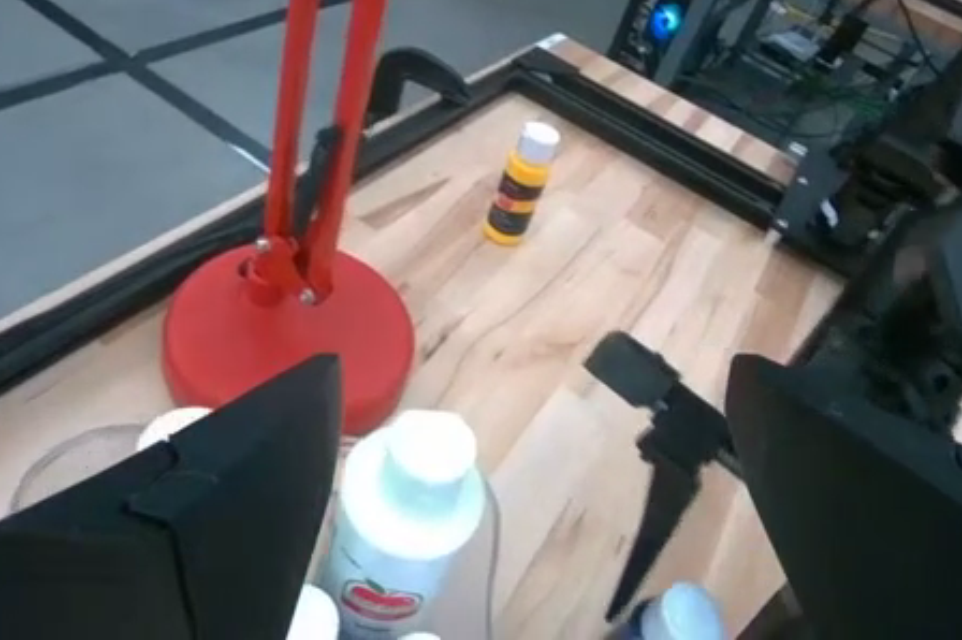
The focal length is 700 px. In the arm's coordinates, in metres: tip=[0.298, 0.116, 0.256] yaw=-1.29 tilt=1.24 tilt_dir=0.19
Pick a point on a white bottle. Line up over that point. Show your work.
White bottle: at (413, 497)
Spot straight below the gripper: below the picture
Error right in the picture ≈ -0.005 m
Error up in the picture ≈ 0.046 m
Picture right, in the arm's axes = (cos(yaw), sin(yaw)) = (cos(-1.29), sin(-1.29)) = (0.277, -0.961)
Picture up, in the arm's axes = (-sin(yaw), cos(yaw)) = (0.961, 0.277)
Move = error right · picture right + error up · picture up = -0.005 · (0.277, -0.961) + 0.046 · (0.961, 0.277) = (0.043, 0.018) m
Goal = tip + move = (0.298, 0.116) + (0.043, 0.018) = (0.341, 0.134) m
Distance to move = √(0.043² + 0.018²) = 0.047 m
Already lined up (within 0.02 m)? 0.047 ≥ 0.02, so no
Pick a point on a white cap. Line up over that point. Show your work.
White cap: at (537, 144)
Spot straight below the gripper: below the picture
Error right in the picture ≈ 0.069 m
Error up in the picture ≈ 0.372 m
Picture right, in the arm's axes = (cos(yaw), sin(yaw)) = (cos(-1.29), sin(-1.29)) = (0.277, -0.961)
Picture up, in the arm's axes = (-sin(yaw), cos(yaw)) = (0.961, 0.277)
Move = error right · picture right + error up · picture up = 0.069 · (0.277, -0.961) + 0.372 · (0.961, 0.277) = (0.377, 0.037) m
Goal = tip + move = (0.298, 0.116) + (0.377, 0.037) = (0.675, 0.153) m
Distance to move = √(0.377² + 0.037²) = 0.379 m
Already lined up (within 0.02 m)? 0.379 ≥ 0.02, so no
